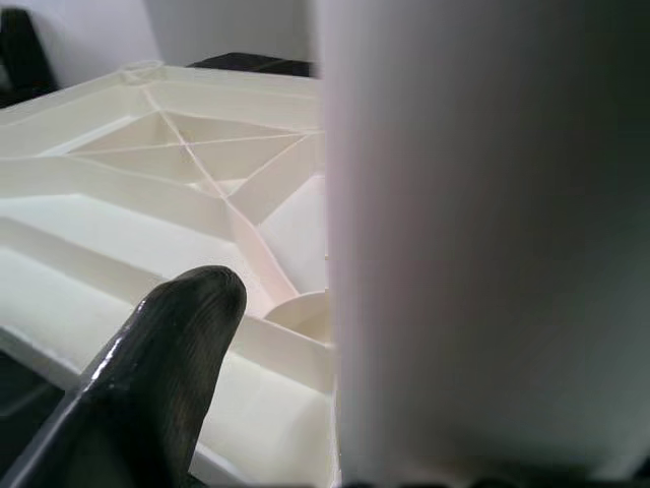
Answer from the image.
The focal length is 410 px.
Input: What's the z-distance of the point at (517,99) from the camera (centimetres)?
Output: 4.4 cm
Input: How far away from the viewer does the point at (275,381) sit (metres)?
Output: 0.138 m
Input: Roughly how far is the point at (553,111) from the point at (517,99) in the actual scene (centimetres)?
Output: 0.4 cm
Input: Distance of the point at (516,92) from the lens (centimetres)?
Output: 4.4 cm
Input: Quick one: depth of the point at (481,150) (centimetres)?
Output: 4.7 cm
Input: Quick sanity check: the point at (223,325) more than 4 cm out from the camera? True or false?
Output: true
